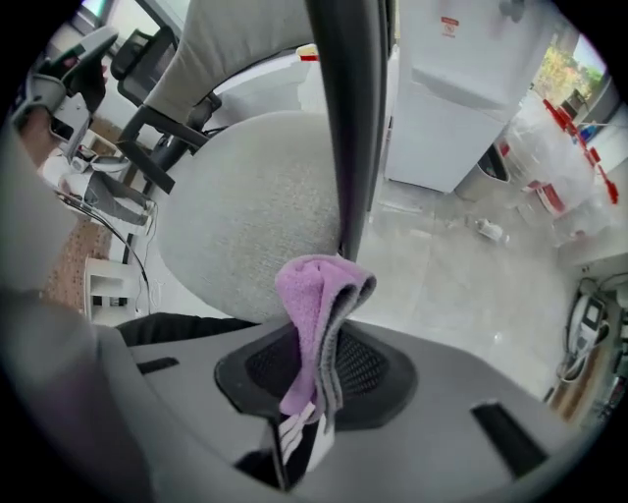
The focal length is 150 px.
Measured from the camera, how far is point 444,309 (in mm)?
441

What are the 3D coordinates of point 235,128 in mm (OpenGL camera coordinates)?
(-181, 265, -249)

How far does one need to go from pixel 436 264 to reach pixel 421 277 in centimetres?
8.1

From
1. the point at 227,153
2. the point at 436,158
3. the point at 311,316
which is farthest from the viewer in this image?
the point at 436,158

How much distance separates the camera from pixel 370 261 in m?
0.555

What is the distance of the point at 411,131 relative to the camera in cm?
35.9

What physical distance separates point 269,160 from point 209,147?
219 mm

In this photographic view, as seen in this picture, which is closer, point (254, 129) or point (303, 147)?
point (303, 147)

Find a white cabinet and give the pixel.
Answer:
[471, 88]

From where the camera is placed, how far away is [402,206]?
565mm

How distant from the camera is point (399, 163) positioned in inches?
19.37

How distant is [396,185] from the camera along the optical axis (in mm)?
585

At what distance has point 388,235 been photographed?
0.560m

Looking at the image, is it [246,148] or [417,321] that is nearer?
[246,148]

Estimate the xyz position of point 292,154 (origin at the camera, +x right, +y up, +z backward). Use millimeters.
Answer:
(-34, 127, -181)

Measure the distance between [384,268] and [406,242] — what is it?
141 mm

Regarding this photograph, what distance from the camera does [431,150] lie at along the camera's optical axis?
385 millimetres

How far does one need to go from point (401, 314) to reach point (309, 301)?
1.795ft

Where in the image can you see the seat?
(245, 216)
